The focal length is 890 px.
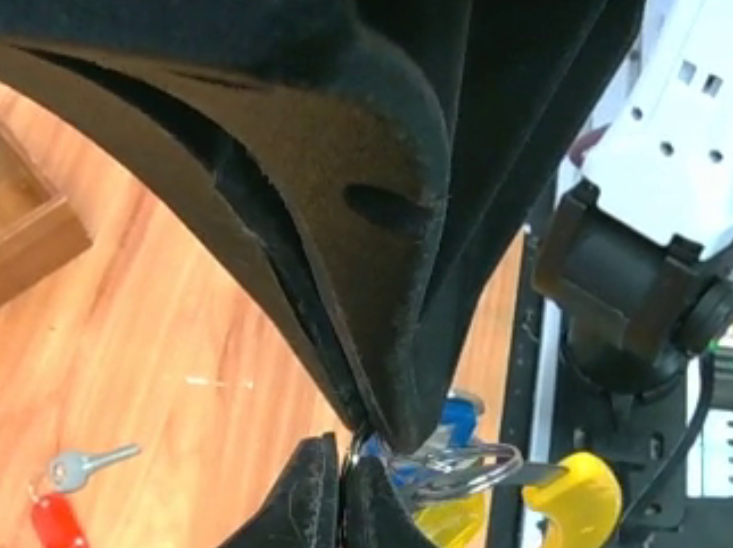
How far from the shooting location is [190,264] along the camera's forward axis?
56.7 cm

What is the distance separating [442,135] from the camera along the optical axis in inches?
2.83

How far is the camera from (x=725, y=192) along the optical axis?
34.5 cm

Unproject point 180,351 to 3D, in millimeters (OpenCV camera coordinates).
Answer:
(-112, 47, 532)

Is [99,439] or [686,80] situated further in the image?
[99,439]

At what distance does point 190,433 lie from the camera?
0.502 metres

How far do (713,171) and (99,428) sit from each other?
354 millimetres

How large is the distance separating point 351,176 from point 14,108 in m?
0.645

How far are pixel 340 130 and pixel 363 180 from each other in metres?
0.012

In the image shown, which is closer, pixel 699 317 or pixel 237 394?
pixel 699 317

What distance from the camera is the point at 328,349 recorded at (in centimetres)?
12.7

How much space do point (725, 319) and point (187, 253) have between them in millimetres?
330

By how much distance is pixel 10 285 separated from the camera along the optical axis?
0.555m

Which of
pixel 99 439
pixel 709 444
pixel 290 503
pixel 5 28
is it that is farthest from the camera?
pixel 99 439

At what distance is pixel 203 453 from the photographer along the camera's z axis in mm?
494

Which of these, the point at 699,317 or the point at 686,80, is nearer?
the point at 686,80

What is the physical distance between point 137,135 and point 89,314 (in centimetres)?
49.1

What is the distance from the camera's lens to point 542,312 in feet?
1.724

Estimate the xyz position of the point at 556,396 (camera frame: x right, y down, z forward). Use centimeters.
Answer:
(10.5, 6.8, 49.1)

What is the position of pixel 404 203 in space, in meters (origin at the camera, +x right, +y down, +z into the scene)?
(0.003, -0.006, 0.082)

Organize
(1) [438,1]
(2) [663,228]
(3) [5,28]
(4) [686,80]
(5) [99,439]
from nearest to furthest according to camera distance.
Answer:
(3) [5,28] → (1) [438,1] → (4) [686,80] → (2) [663,228] → (5) [99,439]

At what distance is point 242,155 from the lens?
92 mm

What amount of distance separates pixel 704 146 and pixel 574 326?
0.520 feet
